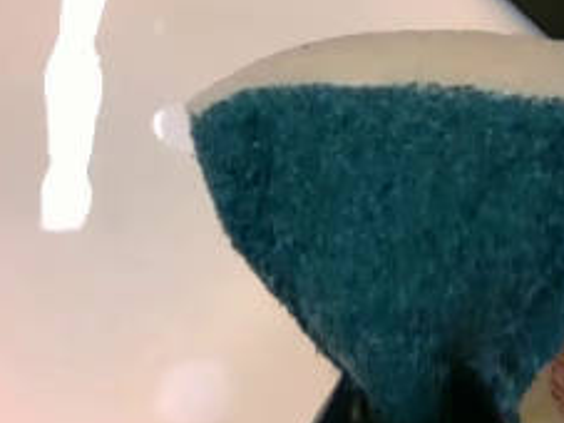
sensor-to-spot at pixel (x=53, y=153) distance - 9in
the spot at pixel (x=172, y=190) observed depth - 9in
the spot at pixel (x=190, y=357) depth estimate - 9in
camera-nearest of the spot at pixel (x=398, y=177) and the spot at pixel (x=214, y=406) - the spot at pixel (x=398, y=177)
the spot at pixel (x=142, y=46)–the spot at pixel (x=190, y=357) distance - 3in
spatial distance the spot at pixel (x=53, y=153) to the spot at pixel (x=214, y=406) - 3in
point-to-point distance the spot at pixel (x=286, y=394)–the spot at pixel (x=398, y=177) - 6in
